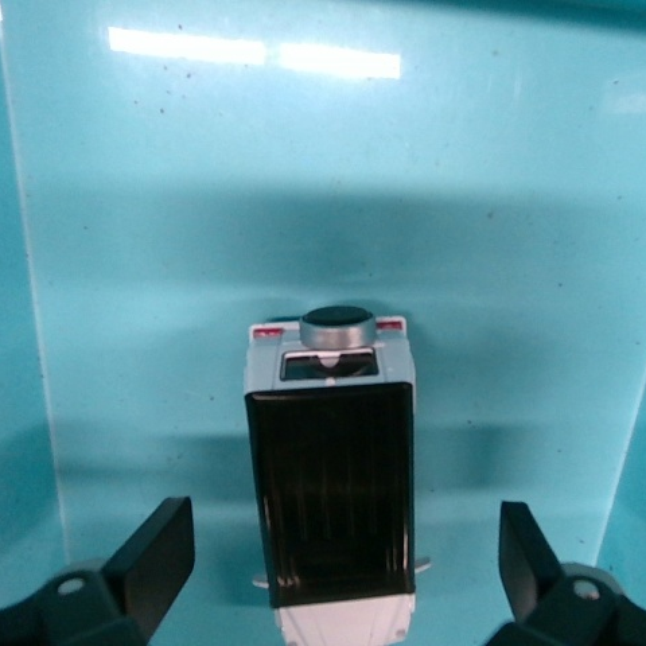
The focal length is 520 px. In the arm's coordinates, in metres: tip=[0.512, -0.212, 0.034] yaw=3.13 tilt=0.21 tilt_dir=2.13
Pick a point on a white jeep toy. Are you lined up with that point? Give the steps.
White jeep toy: at (334, 470)
Spot straight below the gripper: (351, 514)
Gap right in the image ≈ -0.004 m
Gap up in the image ≈ 0.026 m
Image right, in the arm's axes = (cos(yaw), sin(yaw)) = (cos(3.13), sin(3.13)) = (-1.000, 0.012)
Image up, in the arm's axes = (-sin(yaw), cos(yaw)) = (-0.012, -1.000)
Move = gap right × image right + gap up × image up = -0.004 × (-1.000, 0.012) + 0.026 × (-0.012, -1.000) = (0.004, -0.026) m
Target = tip + move = (0.512, -0.212) + (0.004, -0.026) = (0.516, -0.238) m
Distance to move = √(0.004² + (-0.026)²) = 0.026 m
Lined up (within 0.02 m)? 0.026 ≥ 0.02, so no
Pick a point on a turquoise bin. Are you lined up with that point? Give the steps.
Turquoise bin: at (355, 175)
Spot straight below the gripper: (351, 514)
Gap right in the image ≈ 0.007 m
Gap up in the image ≈ 0.102 m
Image right, in the arm's axes = (cos(yaw), sin(yaw)) = (cos(3.13), sin(3.13)) = (-1.000, 0.012)
Image up, in the arm's axes = (-sin(yaw), cos(yaw)) = (-0.012, -1.000)
Move = gap right × image right + gap up × image up = 0.007 × (-1.000, 0.012) + 0.102 × (-0.012, -1.000) = (-0.008, -0.102) m
Target = tip + move = (0.512, -0.212) + (-0.008, -0.102) = (0.504, -0.314) m
Distance to move = √((-0.008)² + (-0.102)²) = 0.102 m
Lined up (within 0.02 m)? 0.102 ≥ 0.02, so no
